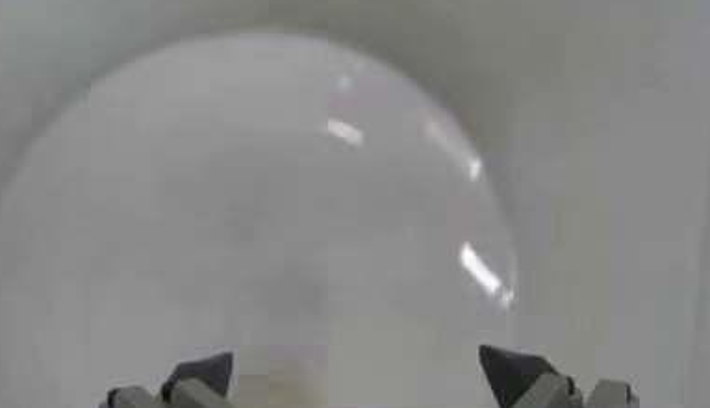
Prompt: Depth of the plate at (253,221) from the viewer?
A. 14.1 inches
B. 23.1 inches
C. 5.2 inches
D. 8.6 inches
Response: A. 14.1 inches

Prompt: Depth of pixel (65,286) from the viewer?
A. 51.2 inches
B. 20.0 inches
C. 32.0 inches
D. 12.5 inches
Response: D. 12.5 inches

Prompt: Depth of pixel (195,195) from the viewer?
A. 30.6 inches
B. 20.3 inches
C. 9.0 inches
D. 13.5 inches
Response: D. 13.5 inches

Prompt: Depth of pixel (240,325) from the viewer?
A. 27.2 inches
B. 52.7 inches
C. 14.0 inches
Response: C. 14.0 inches

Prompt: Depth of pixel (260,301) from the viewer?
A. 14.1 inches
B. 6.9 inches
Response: A. 14.1 inches

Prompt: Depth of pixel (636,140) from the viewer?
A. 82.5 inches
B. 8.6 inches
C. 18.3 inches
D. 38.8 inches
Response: C. 18.3 inches

